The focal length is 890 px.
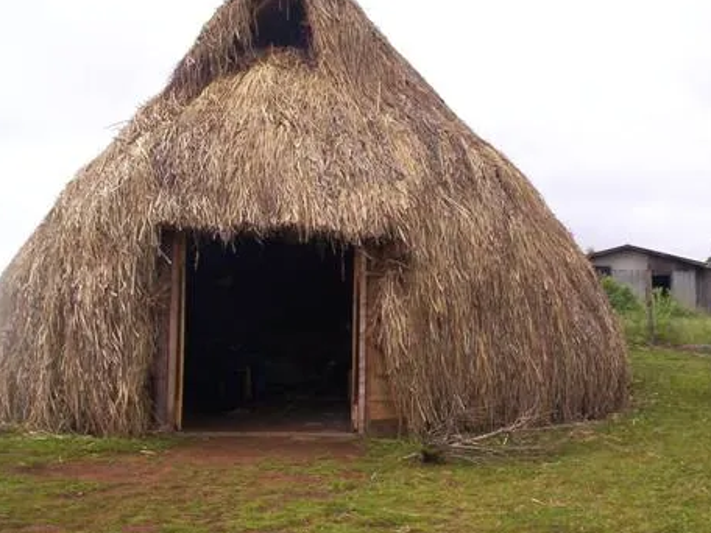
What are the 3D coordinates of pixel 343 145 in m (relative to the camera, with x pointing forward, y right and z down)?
(9.64, -0.12, -1.31)

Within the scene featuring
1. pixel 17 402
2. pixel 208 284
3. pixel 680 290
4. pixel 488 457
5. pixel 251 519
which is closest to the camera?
pixel 251 519

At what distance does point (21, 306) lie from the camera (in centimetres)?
966

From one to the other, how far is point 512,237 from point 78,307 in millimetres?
4547

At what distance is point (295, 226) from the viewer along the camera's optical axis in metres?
8.93

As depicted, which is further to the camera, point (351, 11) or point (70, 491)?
point (351, 11)

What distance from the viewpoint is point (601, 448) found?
8.23 meters

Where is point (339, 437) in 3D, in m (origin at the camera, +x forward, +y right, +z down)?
(9.22, -0.17, 1.76)

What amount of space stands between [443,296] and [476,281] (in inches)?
17.8

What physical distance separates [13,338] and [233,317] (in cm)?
613

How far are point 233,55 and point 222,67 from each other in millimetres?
229

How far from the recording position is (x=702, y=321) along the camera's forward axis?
2002cm

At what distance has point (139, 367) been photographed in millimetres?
8934

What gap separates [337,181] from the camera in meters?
9.25

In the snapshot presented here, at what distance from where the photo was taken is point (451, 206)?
30.8ft

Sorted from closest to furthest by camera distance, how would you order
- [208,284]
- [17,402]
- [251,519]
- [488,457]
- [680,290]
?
[251,519]
[488,457]
[17,402]
[208,284]
[680,290]

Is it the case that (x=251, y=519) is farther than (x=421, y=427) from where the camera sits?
No

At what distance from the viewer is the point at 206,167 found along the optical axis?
9.33 meters

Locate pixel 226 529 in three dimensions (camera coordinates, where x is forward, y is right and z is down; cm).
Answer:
(563, -80, 164)

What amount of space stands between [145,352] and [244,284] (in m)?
6.62

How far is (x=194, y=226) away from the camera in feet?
29.3

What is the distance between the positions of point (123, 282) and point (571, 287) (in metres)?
4.85
